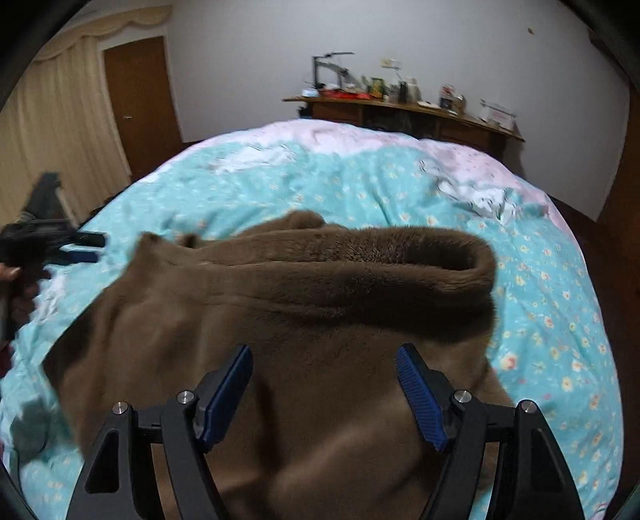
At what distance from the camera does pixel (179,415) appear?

I'd estimate 6.3 centimeters.

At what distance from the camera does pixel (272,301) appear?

I'd estimate 13.9 centimeters.

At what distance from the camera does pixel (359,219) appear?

I'd estimate 35.2 centimeters.

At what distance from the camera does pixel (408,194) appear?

I'd estimate 35.0 centimeters.

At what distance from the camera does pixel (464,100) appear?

I'd estimate 141.6 centimeters.

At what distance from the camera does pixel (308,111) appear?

I'd estimate 173.1 centimeters.

